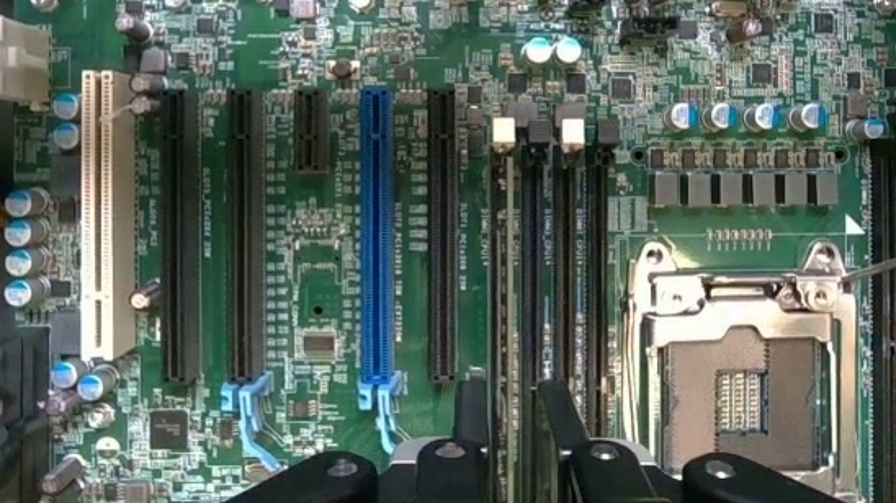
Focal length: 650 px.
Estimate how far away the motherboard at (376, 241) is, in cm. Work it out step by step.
Real size ≈ 27.0 cm
Endpoints: (12, 243), (868, 239)
Size in pixels = sqrt((868 - 12)^2 + (243 - 239)^2) = 856 px
Depth = focal length * real size / size in pixels = 650 * 27.0 / 856 = 20.5 cm
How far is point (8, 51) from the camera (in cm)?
18.2
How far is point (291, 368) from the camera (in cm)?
20.4
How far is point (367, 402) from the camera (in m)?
0.192
